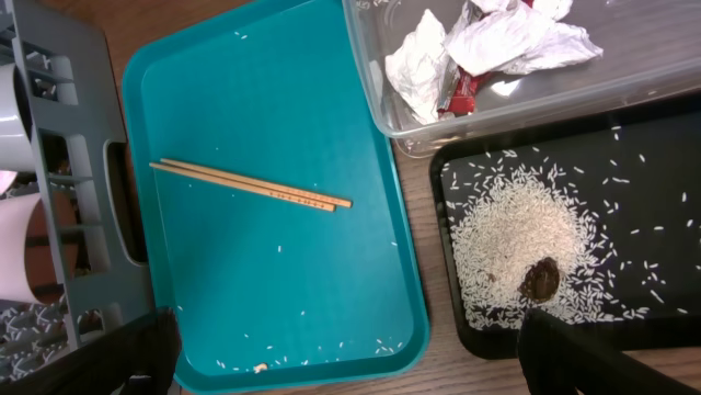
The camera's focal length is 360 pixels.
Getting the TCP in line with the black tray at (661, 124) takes 0.266 m right and 0.002 m up.
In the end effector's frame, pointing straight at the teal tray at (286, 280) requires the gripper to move down.
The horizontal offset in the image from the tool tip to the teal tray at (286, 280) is 0.068 m left.
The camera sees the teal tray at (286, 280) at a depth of 0.385 m.
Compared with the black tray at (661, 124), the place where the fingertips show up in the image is lower.
